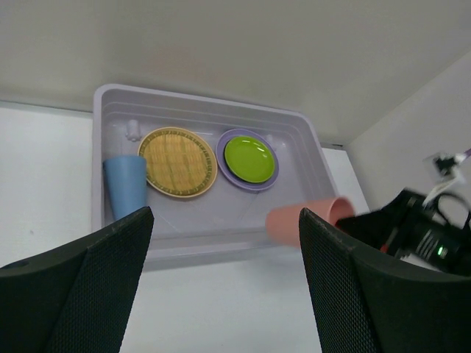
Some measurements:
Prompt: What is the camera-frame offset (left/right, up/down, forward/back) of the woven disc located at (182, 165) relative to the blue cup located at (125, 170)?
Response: right: 8.7 cm; up: 1.7 cm; forward: 14.6 cm

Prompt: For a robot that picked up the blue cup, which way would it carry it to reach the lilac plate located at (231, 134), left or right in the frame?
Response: right

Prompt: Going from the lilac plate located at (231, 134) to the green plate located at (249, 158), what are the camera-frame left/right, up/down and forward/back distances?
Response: right: 5.0 cm; down: 7.0 cm; back: 0.7 cm

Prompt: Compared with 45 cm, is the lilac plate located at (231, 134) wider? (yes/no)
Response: no

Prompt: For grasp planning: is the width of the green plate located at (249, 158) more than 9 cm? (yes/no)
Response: yes

